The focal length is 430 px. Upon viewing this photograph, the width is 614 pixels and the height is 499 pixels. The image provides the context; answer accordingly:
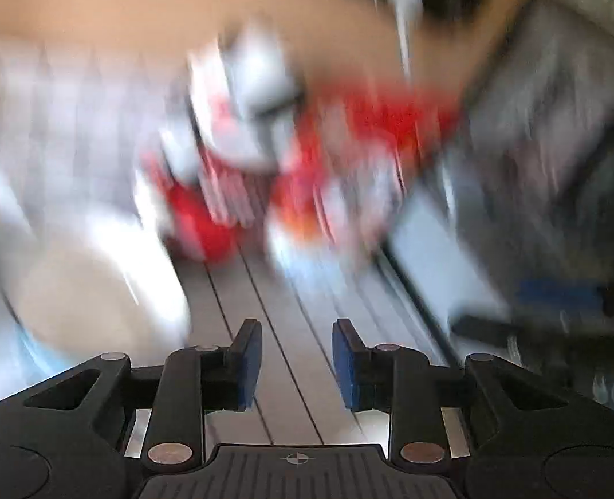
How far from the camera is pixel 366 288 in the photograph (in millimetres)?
527

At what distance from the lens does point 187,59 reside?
367 millimetres

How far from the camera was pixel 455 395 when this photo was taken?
0.300 feet

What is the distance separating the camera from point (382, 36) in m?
0.425

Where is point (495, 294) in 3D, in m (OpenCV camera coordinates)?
(0.201, 0.050, 0.428)

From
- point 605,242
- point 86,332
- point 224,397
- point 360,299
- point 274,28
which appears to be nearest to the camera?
point 224,397

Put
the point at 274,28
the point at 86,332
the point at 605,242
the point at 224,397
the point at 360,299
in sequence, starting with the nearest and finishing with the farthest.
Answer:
the point at 224,397 < the point at 86,332 < the point at 605,242 < the point at 274,28 < the point at 360,299

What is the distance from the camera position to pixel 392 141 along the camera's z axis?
41.1 centimetres

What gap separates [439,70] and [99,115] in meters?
0.399

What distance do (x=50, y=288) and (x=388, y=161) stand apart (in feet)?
1.116

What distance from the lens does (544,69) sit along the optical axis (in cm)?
35.9

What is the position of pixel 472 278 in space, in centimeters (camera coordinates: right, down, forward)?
(18.5, 3.4, 45.3)

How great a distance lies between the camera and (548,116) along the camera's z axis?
0.364 m

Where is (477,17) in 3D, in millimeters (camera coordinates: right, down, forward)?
(211, -279, 438)

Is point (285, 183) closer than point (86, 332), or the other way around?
point (86, 332)

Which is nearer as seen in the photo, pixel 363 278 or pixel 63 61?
pixel 63 61

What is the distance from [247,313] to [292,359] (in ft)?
0.211

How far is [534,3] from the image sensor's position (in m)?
0.350

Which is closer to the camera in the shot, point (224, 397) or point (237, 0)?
point (224, 397)

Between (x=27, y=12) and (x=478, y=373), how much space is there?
39.2 centimetres

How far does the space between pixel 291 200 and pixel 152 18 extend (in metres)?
0.208

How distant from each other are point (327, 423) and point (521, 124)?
350 mm

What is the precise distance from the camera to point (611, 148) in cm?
31.0
